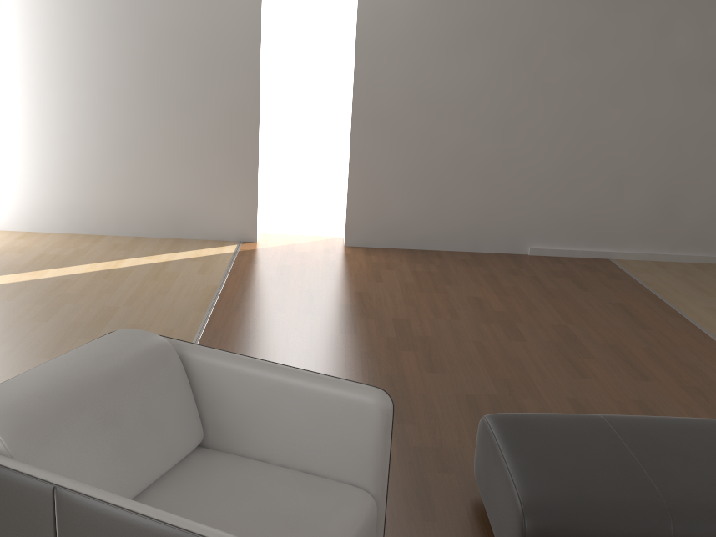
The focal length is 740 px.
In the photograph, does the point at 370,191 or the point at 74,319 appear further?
the point at 370,191

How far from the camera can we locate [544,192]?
5891mm

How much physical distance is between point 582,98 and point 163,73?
3.19 metres

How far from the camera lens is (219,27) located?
544 centimetres

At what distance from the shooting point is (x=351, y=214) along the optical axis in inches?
232

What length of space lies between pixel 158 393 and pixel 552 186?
14.7ft

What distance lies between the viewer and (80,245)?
5536 mm

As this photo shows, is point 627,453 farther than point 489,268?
No

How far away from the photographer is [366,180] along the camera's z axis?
229 inches

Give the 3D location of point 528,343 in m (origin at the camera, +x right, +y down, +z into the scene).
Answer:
(0.96, 0.42, 4.17)

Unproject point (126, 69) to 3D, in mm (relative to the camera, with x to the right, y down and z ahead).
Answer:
(-1730, -1487, 5499)

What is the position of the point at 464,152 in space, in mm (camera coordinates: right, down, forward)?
(829, -908, 5772)

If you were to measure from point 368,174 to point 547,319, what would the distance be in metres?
1.95

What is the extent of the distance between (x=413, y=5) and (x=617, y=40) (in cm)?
157

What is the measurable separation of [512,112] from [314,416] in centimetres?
420

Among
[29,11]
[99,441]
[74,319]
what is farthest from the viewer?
[29,11]

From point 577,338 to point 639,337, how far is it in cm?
40

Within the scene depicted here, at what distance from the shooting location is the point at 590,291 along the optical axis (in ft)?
17.0

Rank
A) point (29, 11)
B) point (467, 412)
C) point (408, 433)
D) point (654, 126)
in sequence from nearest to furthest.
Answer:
point (408, 433), point (467, 412), point (29, 11), point (654, 126)

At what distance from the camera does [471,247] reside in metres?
6.00

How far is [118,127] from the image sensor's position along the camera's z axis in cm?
562

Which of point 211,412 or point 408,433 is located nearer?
point 211,412

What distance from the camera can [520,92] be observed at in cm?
566
